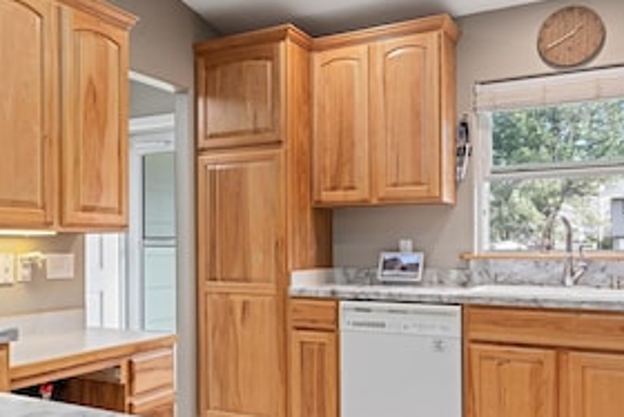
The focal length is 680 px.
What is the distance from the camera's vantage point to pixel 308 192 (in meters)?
3.94

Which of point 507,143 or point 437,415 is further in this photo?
point 507,143

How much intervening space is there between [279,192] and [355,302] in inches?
28.5

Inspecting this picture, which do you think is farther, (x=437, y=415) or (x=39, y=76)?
(x=437, y=415)

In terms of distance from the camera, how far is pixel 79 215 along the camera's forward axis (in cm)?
278

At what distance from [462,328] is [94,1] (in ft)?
7.29

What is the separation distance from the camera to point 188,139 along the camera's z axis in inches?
157

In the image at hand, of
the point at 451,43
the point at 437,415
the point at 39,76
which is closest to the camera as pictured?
the point at 39,76

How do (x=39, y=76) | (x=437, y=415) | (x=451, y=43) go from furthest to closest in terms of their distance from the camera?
(x=451, y=43) > (x=437, y=415) > (x=39, y=76)

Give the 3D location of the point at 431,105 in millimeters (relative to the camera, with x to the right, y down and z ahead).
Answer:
(606, -531, 3683)

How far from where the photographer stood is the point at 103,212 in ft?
9.60

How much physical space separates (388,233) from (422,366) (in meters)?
0.97

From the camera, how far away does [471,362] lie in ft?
10.7

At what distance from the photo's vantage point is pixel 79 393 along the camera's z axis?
275 cm

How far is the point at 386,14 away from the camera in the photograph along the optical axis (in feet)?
13.2

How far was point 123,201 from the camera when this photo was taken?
304 cm

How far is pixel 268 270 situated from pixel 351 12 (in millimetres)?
1571

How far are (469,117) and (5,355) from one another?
279cm

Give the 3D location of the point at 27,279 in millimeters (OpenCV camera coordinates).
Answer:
(-1258, 315, 2876)

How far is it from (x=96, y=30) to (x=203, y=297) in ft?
5.41

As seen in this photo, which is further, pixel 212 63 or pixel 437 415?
pixel 212 63

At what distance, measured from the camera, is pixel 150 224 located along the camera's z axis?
505cm

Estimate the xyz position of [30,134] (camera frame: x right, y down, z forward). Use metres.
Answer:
(-1.10, -0.29, 2.56)
